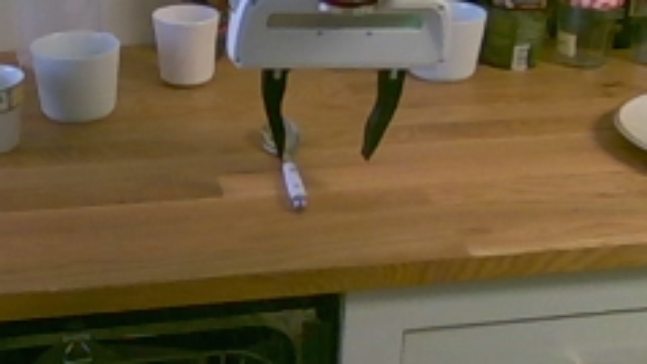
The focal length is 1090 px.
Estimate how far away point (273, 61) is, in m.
0.972
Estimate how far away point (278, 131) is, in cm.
101.6
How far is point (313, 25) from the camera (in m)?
0.962
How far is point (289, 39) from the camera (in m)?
0.963
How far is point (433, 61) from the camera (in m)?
0.987
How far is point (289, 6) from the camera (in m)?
0.948
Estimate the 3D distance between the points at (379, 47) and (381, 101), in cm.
5.9
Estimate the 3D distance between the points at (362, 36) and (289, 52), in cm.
6.7
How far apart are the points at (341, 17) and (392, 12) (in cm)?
4.6
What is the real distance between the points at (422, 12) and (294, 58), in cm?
11.9
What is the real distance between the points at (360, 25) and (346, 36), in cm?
1.5
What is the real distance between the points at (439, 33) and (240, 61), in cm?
17.9
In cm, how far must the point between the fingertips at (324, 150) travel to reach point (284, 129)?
5.4
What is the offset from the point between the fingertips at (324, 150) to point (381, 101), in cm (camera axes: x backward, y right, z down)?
3.3, 5.0, -4.5
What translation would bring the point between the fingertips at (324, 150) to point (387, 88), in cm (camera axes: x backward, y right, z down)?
3.9, 5.4, -5.7
